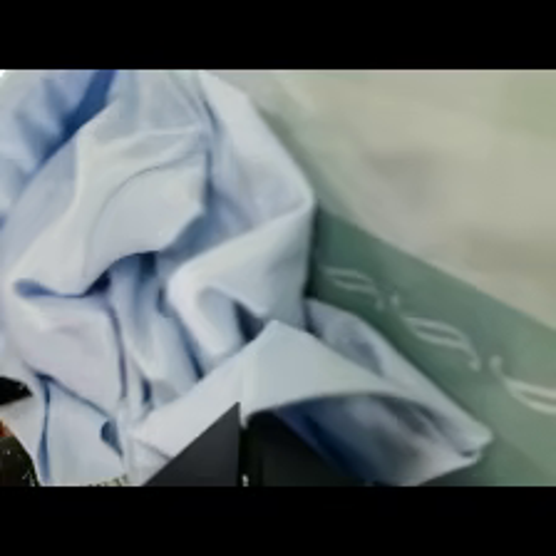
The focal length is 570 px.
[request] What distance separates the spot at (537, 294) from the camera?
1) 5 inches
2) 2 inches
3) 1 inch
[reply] 1) 5 inches
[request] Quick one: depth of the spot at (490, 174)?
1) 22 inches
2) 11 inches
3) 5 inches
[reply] 3) 5 inches
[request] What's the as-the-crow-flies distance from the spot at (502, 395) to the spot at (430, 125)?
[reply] 3 inches
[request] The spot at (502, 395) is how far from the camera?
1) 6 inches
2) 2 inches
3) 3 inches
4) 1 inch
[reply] 1) 6 inches
